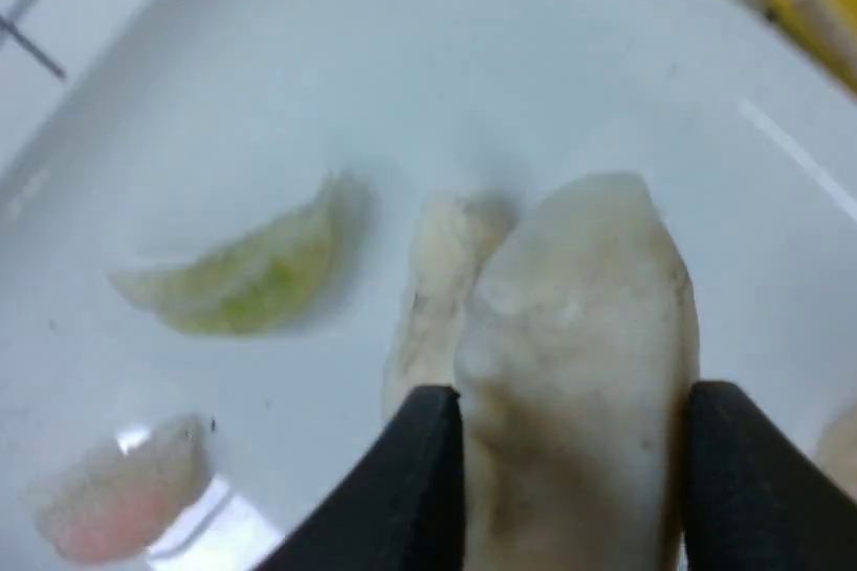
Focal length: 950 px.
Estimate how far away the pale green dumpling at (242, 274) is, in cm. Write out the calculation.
True size: about 2.1 cm
Endpoints: (229, 243), (266, 329)
Apparent size = sqrt((266 - 229)^2 + (329 - 243)^2) = 94 px
Distance = focal length * true size / apparent size = 950 * 2.1 / 94 = 21.2 cm
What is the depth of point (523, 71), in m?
0.21
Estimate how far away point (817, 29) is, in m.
0.20
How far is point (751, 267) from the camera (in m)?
0.22
